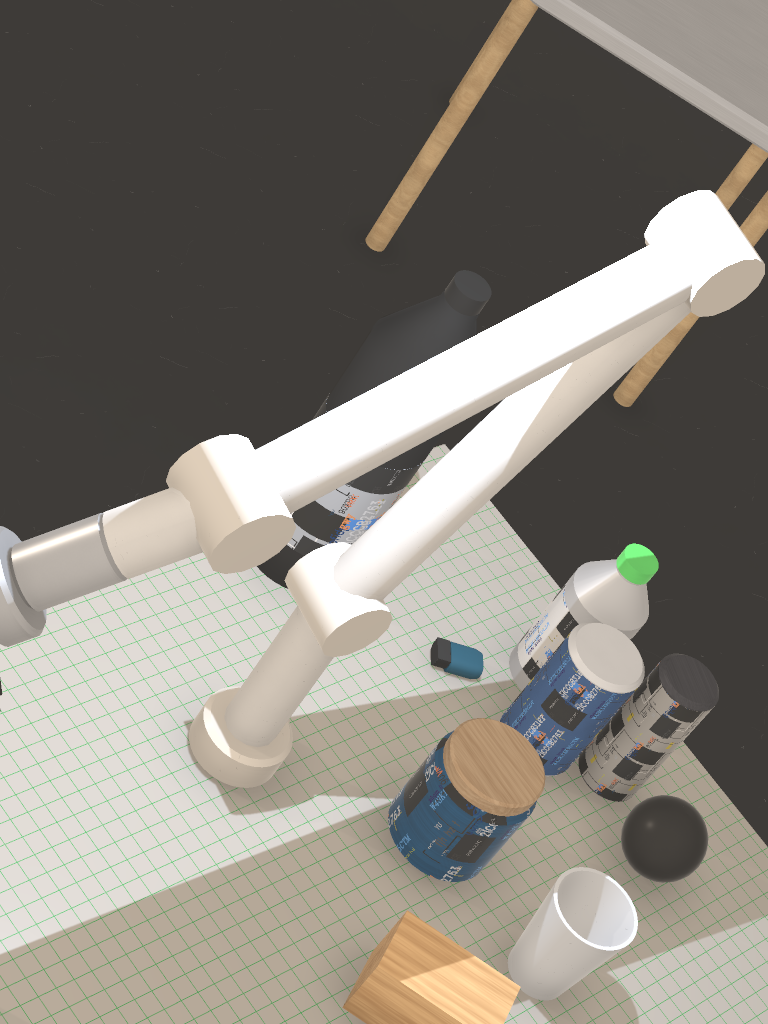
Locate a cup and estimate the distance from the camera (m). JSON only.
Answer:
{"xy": [572, 933], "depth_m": 1.844}

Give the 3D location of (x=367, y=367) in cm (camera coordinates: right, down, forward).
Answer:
(-1.2, -10.5, 192.5)

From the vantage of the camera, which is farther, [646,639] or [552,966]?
[646,639]

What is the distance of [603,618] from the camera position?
2035 millimetres

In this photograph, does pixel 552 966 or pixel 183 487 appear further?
pixel 552 966

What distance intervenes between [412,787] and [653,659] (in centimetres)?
125.2

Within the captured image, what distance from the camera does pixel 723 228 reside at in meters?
1.630

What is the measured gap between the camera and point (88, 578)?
4.886 ft

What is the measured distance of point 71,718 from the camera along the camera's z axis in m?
1.883

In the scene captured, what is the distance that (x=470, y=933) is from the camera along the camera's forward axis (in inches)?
75.69

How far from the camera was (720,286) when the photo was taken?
64.26 inches

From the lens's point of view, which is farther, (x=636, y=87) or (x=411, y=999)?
(x=636, y=87)

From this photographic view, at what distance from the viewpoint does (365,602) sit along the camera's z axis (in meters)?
1.781

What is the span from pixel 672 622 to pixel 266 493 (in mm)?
1782

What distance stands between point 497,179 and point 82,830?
6.415 feet

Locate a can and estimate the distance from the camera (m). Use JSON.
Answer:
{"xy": [576, 693], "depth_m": 1.986}

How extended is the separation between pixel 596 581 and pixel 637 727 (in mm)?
117

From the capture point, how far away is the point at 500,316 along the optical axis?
3430mm

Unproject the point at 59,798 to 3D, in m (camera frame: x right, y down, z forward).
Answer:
(-0.226, 0.199, 1.833)
